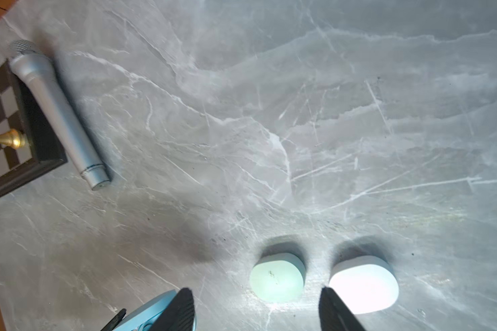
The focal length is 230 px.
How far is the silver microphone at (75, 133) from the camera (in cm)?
31.4
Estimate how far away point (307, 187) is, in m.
0.23
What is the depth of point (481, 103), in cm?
17.9
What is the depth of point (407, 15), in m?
0.19
